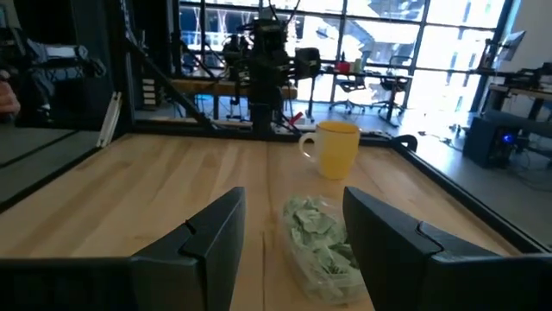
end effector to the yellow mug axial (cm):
41
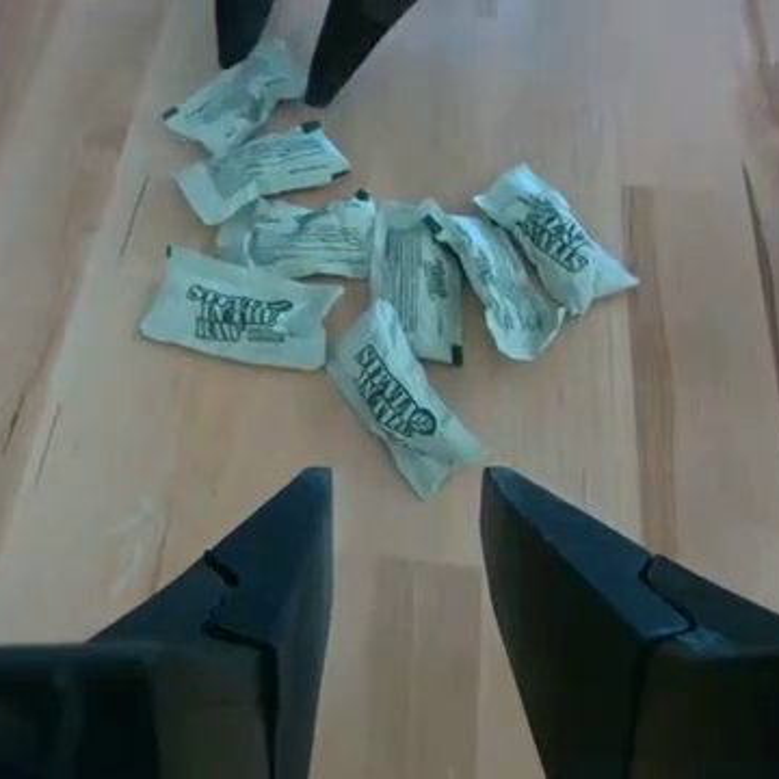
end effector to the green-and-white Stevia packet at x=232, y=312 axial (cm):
11
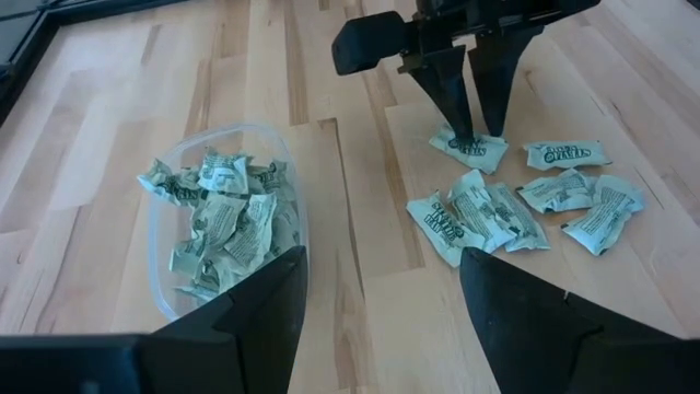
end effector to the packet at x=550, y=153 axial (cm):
16
